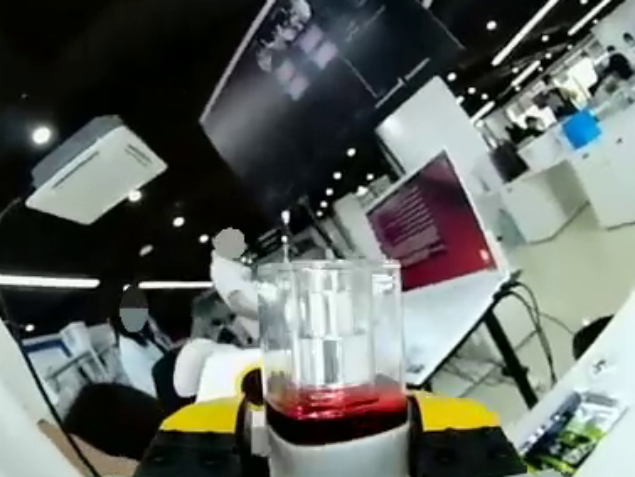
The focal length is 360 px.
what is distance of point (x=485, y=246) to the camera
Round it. 0.5 meters
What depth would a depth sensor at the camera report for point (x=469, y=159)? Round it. 4.2 meters
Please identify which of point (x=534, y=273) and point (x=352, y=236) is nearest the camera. point (x=534, y=273)
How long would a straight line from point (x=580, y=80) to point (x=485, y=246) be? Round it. 5.5 meters
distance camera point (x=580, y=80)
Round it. 3.9 meters
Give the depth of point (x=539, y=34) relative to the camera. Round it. 4.3 meters
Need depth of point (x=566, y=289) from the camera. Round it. 2.1 meters
